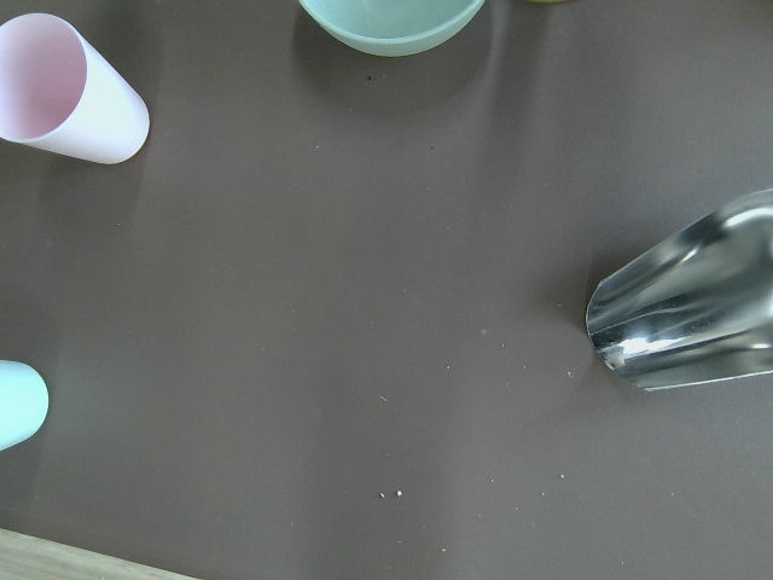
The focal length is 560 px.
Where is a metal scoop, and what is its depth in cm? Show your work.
Location: (690, 315)
Endpoints: (675, 233), (697, 384)
Apparent size = sqrt((697 - 675)^2 + (384 - 233)^2) = 153 px
Real size: about 9.0 cm
Depth = focal length * real size / apparent size = 560 * 9.0 / 153 = 32.9 cm
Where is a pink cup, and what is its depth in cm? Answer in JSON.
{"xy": [67, 87], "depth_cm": 36.7}
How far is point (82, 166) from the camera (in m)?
0.403
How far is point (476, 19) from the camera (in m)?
0.372
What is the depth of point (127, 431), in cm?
38.4
